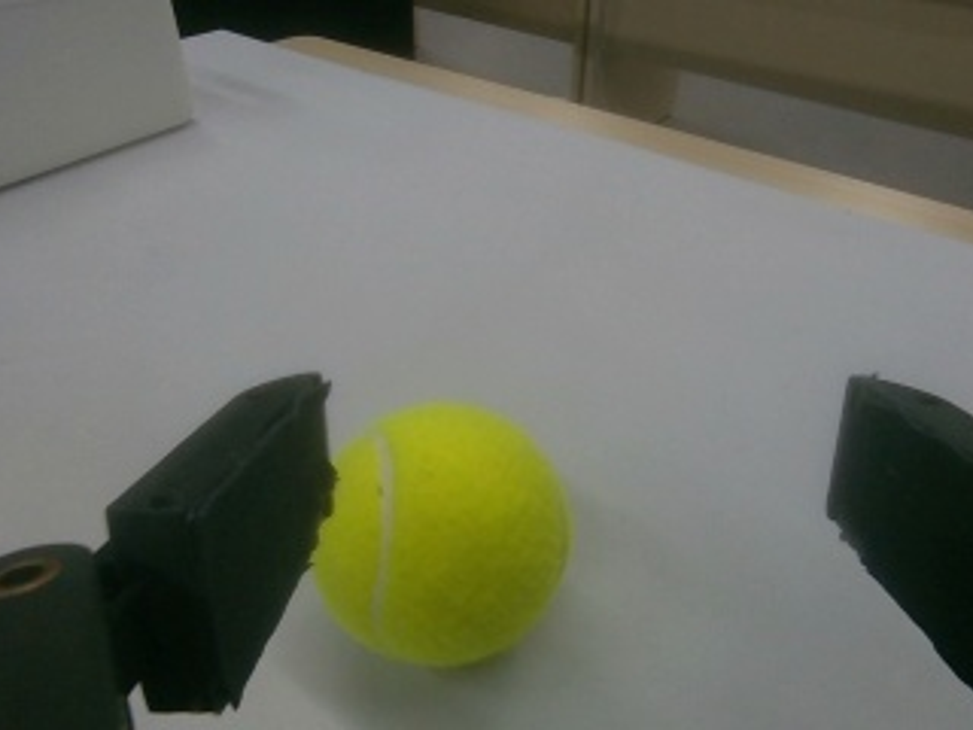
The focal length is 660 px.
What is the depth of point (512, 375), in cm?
27.7
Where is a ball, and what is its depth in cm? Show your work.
Position in the image: (442, 533)
Edges: (415, 660), (478, 410)
Apparent size = sqrt((478 - 415)^2 + (660 - 410)^2) = 258 px
Physical size: about 6.3 cm
Distance = focal length * physical size / apparent size = 660 * 6.3 / 258 = 16.1 cm
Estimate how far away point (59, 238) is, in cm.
34.7
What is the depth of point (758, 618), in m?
0.199
